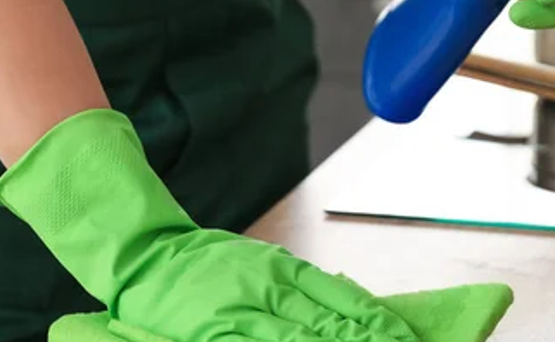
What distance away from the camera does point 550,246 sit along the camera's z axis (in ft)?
3.65

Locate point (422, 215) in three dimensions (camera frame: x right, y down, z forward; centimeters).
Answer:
(12, 3, 117)

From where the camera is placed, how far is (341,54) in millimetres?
3311

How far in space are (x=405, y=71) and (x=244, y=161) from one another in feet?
1.32

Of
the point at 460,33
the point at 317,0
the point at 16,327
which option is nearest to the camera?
the point at 460,33

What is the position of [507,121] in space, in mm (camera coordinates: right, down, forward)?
(225, -48, 1444)

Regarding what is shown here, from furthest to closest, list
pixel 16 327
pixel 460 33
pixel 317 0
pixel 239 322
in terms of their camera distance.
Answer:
pixel 317 0 → pixel 16 327 → pixel 460 33 → pixel 239 322

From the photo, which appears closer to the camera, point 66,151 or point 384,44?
point 66,151

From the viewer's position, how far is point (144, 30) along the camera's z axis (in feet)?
4.49

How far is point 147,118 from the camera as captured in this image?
137 centimetres

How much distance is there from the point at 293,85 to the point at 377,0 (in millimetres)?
1709

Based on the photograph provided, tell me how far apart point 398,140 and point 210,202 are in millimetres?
191

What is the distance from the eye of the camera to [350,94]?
331 centimetres

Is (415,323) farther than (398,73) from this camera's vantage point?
No

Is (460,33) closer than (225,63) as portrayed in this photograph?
Yes

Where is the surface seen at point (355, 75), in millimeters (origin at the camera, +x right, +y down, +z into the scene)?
(172, -212, 3281)

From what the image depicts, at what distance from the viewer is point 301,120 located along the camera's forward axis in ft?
5.29

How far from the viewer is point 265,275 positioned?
915mm

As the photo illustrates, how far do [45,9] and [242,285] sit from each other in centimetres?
24

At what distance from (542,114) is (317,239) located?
39 cm

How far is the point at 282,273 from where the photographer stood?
3.05 feet

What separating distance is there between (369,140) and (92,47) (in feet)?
0.89

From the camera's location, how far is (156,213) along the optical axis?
0.95m
